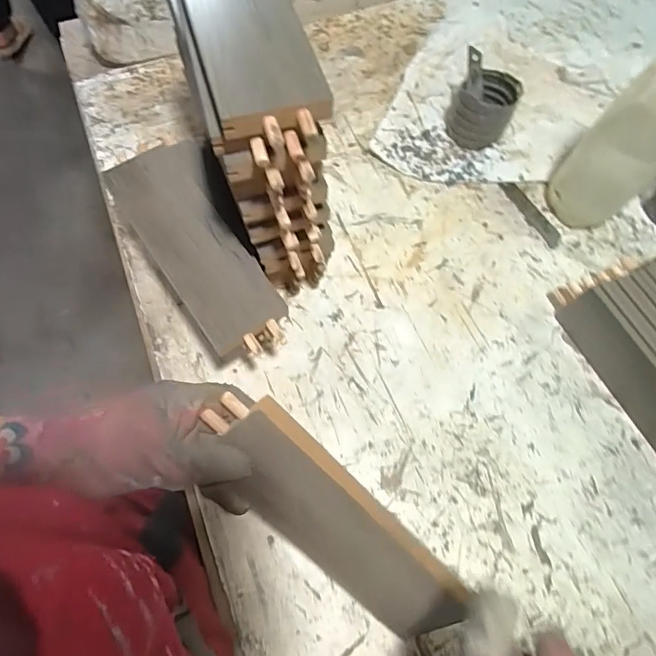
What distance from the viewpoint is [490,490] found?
386mm

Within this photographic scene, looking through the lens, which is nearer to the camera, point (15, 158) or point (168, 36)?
point (168, 36)

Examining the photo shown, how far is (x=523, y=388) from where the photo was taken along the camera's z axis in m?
0.420

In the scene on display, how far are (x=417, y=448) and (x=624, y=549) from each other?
18.5 centimetres

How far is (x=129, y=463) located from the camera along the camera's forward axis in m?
0.261

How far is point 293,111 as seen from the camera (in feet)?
0.852

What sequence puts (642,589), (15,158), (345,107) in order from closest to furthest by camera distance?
(642,589) < (345,107) < (15,158)

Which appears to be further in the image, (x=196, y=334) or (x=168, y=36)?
(x=168, y=36)

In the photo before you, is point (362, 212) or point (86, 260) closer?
point (362, 212)

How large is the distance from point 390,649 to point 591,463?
228mm

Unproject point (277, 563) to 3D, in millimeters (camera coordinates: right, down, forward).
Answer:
(-40, 186, 359)

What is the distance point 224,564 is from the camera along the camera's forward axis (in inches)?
14.02

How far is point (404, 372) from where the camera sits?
422 mm

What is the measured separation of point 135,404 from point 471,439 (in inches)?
11.02

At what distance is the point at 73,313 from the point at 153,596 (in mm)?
1710

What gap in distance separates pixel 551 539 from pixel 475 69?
1.527 ft

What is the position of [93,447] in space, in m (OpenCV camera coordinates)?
(-0.135, 0.069, 0.261)

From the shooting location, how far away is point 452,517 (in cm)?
37.6

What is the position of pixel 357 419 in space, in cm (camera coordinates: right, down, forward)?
(2.7, 8.2, 40.5)

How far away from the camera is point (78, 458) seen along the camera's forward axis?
0.846 ft

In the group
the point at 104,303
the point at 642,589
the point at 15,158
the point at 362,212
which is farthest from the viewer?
the point at 15,158

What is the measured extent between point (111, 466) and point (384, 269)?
30.7 centimetres

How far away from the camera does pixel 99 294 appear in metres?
1.674
